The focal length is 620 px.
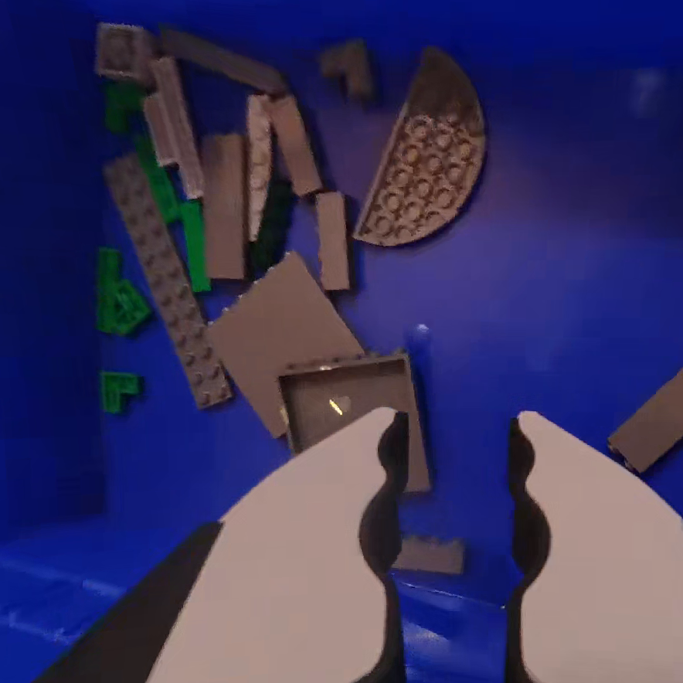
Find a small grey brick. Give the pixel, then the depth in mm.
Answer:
(431, 556), 211 mm

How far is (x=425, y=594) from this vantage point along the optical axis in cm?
21.6

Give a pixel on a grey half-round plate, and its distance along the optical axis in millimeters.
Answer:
(426, 158), 221 millimeters

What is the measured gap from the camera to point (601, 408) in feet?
0.643

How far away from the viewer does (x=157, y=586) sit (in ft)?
0.273

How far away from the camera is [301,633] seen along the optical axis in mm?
72

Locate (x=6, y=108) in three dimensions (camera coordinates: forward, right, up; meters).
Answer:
(0.245, -0.101, 0.069)

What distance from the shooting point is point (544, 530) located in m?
0.086

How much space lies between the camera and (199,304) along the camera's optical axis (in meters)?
0.259

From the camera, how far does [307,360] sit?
233mm

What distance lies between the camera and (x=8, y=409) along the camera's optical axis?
9.76 inches
